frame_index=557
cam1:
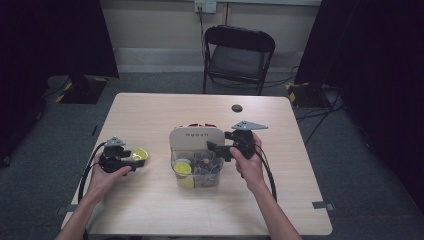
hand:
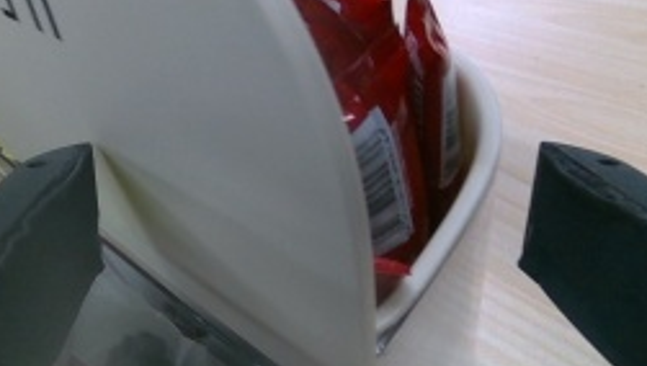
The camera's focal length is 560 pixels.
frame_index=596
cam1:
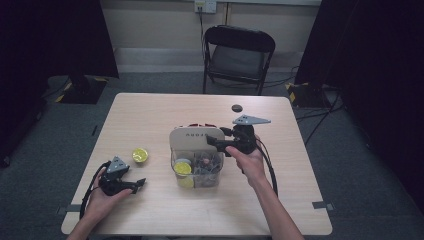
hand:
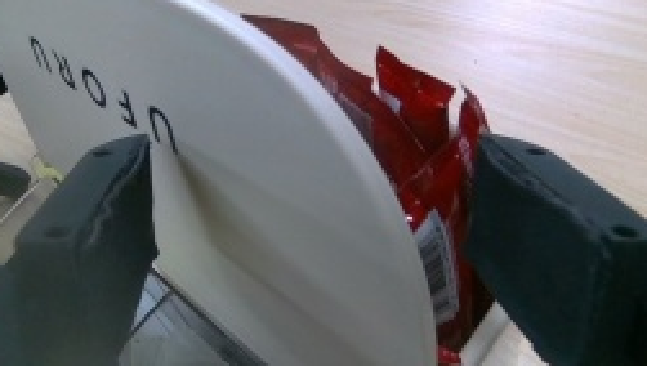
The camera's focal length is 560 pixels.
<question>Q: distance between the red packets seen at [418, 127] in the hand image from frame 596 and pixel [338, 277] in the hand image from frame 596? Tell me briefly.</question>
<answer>They're about 59 millimetres apart.</answer>
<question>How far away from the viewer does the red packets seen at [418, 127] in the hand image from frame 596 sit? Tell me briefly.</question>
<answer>It's roughly 138 millimetres from the lens.</answer>
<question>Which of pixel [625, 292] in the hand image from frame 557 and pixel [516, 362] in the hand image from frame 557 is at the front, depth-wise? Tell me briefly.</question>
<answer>Pixel [625, 292] in the hand image from frame 557 is closer.</answer>
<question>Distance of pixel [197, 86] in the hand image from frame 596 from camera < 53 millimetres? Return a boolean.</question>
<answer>false</answer>
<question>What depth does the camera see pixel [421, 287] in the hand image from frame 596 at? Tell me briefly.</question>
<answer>That's 80 millimetres.</answer>
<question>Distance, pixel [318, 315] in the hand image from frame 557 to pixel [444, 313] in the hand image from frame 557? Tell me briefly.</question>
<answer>Around 41 millimetres.</answer>
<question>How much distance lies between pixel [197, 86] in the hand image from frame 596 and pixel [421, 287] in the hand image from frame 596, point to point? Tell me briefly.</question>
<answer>Straight line: 45 millimetres.</answer>
